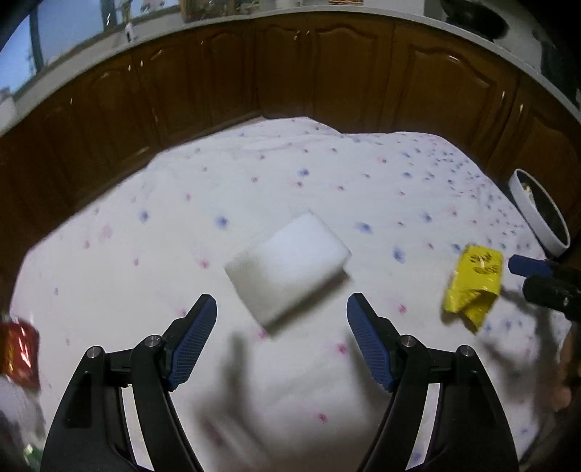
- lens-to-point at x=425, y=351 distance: 6.4 cm
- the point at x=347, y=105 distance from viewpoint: 83.9 cm
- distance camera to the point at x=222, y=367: 13.7 cm
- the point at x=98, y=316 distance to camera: 15.8 cm
